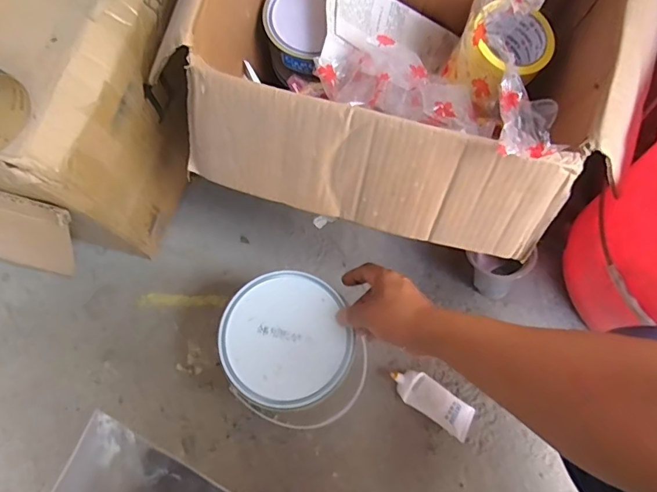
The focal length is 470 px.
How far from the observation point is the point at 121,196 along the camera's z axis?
0.586 m

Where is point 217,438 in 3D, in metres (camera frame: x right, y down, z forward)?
(-0.154, 0.268, 0.651)

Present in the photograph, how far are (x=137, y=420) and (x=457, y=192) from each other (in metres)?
0.534

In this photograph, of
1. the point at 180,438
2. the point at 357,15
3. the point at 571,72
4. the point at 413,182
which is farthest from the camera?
the point at 180,438

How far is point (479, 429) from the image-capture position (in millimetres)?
668

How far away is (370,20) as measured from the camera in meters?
0.602

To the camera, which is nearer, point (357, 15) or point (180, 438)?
point (357, 15)

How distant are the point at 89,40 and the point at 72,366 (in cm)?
46.2

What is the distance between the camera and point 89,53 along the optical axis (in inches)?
18.80

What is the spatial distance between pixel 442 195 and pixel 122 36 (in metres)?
0.376

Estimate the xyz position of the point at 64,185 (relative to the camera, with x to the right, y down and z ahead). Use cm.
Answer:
(-26.6, -6.1, 46.9)

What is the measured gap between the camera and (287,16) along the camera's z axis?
606 millimetres

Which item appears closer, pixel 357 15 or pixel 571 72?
pixel 571 72

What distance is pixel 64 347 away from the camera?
69.7 centimetres

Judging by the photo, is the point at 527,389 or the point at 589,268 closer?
the point at 527,389

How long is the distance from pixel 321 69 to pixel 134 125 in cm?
23.4

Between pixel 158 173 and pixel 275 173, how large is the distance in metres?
0.255

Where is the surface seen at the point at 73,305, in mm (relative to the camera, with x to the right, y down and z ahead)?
(-393, 92, 718)

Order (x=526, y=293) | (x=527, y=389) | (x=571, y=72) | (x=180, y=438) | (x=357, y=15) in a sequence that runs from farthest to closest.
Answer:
1. (x=526, y=293)
2. (x=180, y=438)
3. (x=357, y=15)
4. (x=571, y=72)
5. (x=527, y=389)

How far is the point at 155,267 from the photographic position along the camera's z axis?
0.731 m

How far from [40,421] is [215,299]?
29.4 centimetres

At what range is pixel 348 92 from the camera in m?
0.535

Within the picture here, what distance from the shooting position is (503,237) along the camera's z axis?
1.575ft
